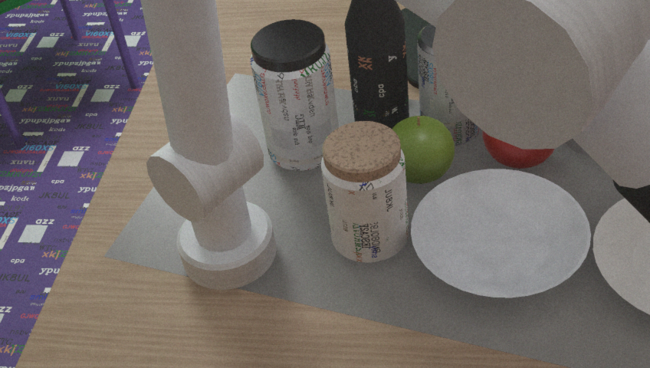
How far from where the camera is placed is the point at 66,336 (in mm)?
796

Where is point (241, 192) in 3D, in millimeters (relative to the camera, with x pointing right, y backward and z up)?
(-75, -781, -7)

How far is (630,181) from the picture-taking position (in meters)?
0.36

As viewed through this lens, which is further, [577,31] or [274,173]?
[274,173]

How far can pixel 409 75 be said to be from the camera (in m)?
1.01

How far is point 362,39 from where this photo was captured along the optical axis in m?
0.85

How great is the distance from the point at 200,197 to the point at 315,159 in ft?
0.69

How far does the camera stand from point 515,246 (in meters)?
0.81

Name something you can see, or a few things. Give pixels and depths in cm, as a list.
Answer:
- plate (500, 233): 82.7 cm
- jar (294, 92): 84.7 cm

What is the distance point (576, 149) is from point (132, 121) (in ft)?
1.64

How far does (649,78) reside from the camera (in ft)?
1.09

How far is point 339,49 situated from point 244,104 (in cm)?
14.8

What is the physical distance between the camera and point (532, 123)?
339mm

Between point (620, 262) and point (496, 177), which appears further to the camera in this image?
point (496, 177)

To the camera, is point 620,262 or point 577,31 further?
point 620,262

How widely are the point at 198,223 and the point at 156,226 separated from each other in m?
0.12

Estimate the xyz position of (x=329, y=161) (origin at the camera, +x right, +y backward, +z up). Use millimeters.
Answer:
(4, -754, 20)

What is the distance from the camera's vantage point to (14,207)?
2295mm
